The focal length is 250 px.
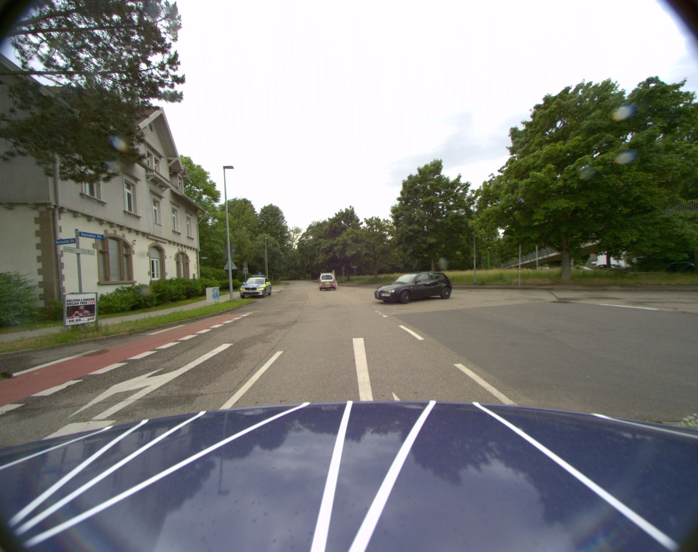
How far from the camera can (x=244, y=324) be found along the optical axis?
8.82m

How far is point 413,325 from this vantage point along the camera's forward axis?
738cm

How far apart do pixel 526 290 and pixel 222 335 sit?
63.4 feet

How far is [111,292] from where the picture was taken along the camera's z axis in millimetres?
13311

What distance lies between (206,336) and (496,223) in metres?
20.2

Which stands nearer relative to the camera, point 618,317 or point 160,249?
point 618,317

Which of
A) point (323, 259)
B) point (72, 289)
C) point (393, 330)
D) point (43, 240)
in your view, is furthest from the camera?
point (323, 259)

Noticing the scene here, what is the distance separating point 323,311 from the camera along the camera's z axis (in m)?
10.9

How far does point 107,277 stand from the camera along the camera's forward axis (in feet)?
43.1

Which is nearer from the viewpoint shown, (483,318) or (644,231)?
(483,318)

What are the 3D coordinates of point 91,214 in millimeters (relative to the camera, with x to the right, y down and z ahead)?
(-12712, -3114, 12015)

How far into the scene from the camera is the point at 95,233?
1243cm

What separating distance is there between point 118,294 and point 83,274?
160cm

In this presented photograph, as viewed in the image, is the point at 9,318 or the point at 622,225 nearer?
the point at 9,318

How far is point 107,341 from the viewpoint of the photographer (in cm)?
714

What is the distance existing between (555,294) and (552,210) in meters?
4.87

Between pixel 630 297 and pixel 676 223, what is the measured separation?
784 centimetres

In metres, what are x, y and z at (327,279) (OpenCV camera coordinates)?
(-2.66, 0.08, 27.76)

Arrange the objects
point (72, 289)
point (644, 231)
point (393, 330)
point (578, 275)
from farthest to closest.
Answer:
point (578, 275) → point (644, 231) → point (72, 289) → point (393, 330)

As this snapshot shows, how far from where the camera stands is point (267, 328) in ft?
25.9

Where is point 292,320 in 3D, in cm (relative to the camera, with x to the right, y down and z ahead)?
(-216, 154, 907)

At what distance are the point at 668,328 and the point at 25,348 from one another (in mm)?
15815

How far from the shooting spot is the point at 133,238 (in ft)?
50.8
